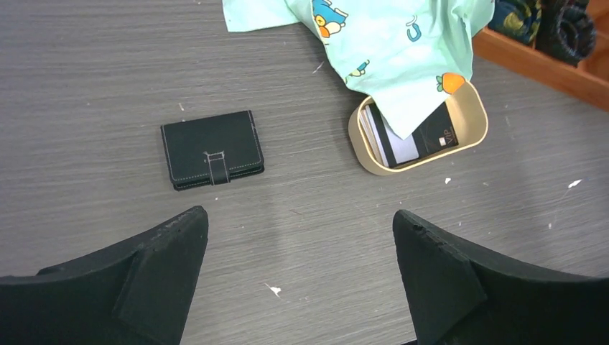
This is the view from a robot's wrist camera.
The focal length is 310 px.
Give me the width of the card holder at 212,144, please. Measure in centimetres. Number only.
10.3
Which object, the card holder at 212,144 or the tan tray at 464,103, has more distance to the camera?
tan tray
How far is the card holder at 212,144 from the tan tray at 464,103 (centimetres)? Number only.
35.3
